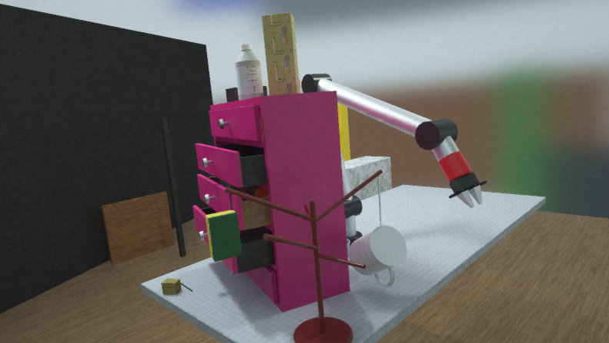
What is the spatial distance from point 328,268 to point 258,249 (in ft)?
0.647

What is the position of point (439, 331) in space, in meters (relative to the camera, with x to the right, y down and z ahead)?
(0.831, 0.991, 2.461)

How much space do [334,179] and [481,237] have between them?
684 mm

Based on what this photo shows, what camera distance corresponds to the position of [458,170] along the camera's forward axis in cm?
100.6

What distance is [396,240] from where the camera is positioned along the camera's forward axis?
2.921 feet

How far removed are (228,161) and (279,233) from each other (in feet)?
0.704

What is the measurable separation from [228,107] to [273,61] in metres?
0.227

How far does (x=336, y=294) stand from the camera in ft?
3.402

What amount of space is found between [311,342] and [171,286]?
0.491 meters

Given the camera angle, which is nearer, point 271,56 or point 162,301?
point 271,56

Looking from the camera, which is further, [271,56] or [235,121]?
[235,121]

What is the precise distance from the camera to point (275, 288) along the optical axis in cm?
98.0

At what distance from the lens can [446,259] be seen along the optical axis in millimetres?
1212

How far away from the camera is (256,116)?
0.909 m

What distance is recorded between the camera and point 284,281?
0.963 metres

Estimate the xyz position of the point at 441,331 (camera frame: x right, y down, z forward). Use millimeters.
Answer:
(845, 990, 2459)

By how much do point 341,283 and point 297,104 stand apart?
1.574 ft

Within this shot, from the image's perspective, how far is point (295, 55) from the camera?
1003mm

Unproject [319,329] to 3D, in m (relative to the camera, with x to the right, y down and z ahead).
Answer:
(0.033, 0.345, 0.860)

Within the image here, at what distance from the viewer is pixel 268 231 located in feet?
4.038
